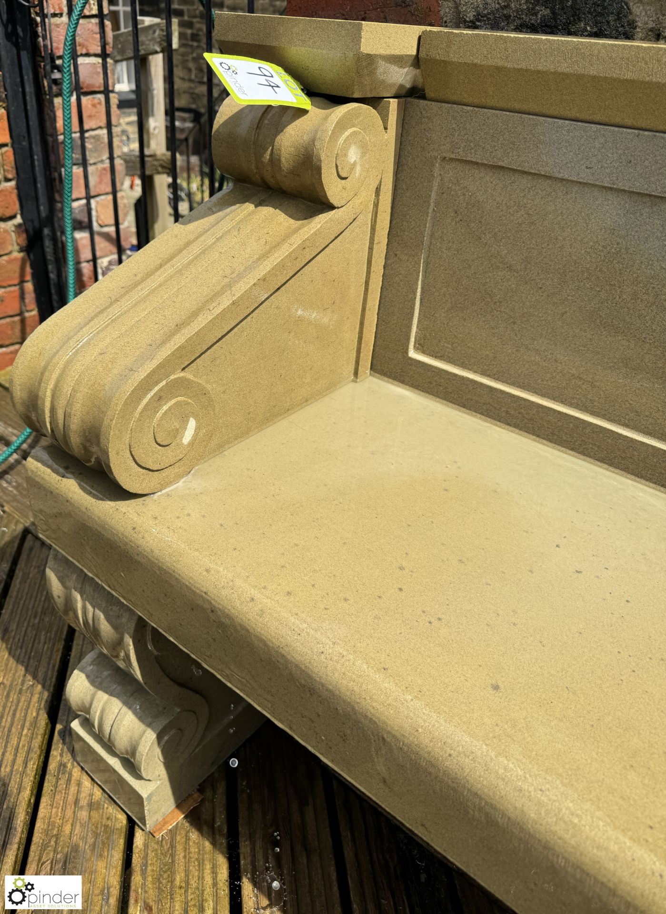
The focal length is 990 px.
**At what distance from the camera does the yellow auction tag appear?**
Roughly 851 millimetres

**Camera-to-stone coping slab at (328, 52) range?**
Roughly 874 millimetres

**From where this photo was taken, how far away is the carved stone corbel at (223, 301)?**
Roughly 850 millimetres

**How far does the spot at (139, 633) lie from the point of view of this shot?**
Roughly 874 millimetres

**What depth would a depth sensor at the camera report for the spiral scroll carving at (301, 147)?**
Roughly 878 millimetres

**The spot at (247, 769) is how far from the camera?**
Roughly 1031 millimetres

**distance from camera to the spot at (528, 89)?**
Roughly 853 millimetres

